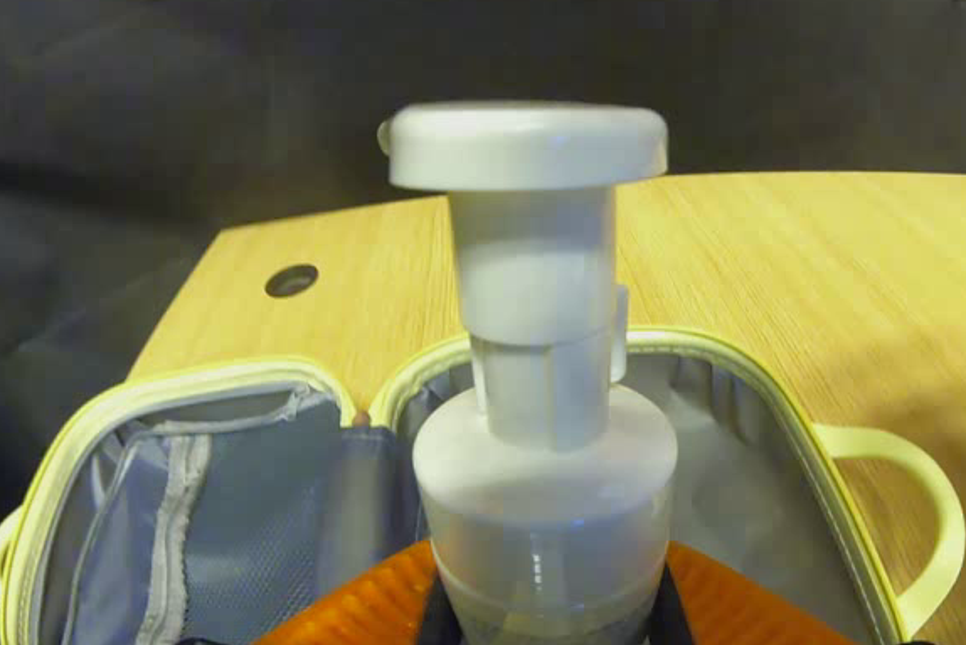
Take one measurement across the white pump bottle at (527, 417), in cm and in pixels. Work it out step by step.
Physical span ~ 4.4 cm
Endpoints: (427, 421), (662, 413)
Span in the image = sqrt((662 - 427)**2 + (421 - 413)**2) = 235 px
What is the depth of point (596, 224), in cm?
7.1
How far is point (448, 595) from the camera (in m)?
0.104
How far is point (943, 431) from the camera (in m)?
0.319
